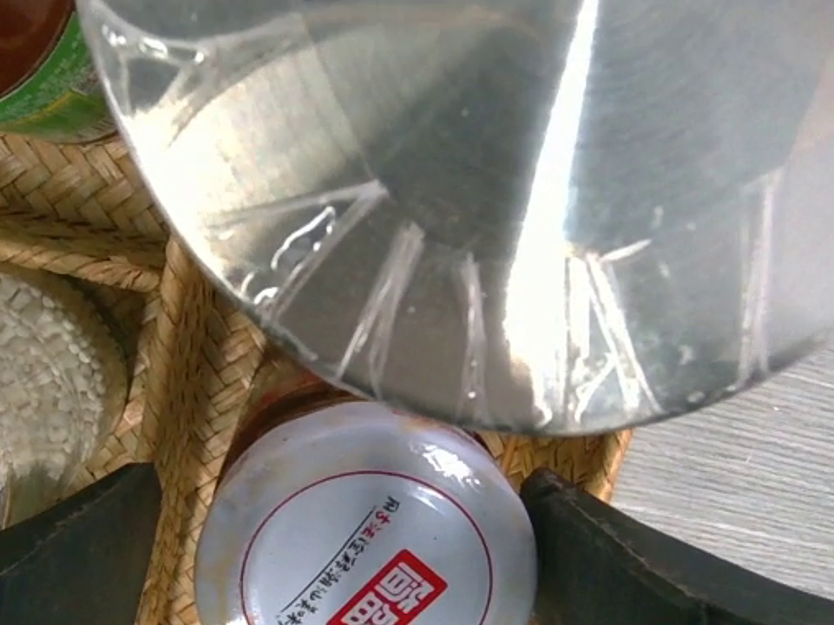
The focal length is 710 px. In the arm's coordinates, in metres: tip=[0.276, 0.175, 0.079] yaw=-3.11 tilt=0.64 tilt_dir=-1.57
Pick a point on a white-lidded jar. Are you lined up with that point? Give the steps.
White-lidded jar: at (366, 573)
Going straight down, the gripper lands at: (331, 483)
Gap right in the image ≈ 0.006 m
Gap up in the image ≈ -0.005 m
Image right, in the arm's axes = (cos(yaw), sin(yaw)) = (cos(-3.11), sin(-3.11)) = (-1.000, -0.032)
Image up, in the arm's axes = (-sin(yaw), cos(yaw)) = (0.032, -1.000)
Move = gap right * image right + gap up * image up = 0.006 * (-1.000, -0.032) + (-0.005) * (0.032, -1.000) = (-0.006, 0.005) m
Goal = tip + move = (0.276, 0.175) + (-0.006, 0.005) = (0.270, 0.180) m
Distance to move = sqrt((-0.006)^2 + 0.005^2) = 0.008 m
Lined up (within 0.02 m)? 0.008 < 0.02, so yes
